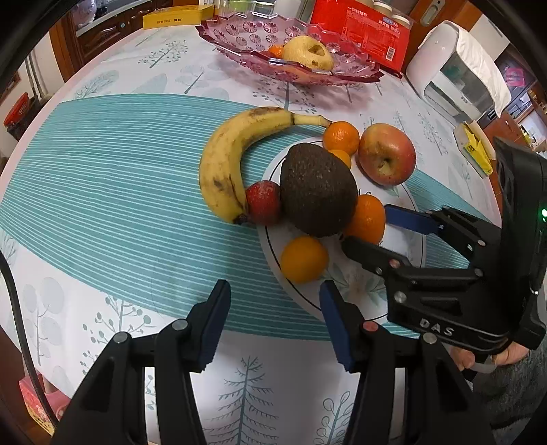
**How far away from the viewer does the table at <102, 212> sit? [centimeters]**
14.1 centimeters.

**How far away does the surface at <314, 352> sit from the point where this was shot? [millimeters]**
145 millimeters.

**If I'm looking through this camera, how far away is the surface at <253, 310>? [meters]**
0.147 meters.

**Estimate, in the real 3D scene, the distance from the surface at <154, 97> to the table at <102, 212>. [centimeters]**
16.0 centimeters.

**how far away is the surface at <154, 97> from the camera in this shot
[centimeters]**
19.3 centimeters.

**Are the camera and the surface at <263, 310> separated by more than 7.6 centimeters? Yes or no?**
Yes.

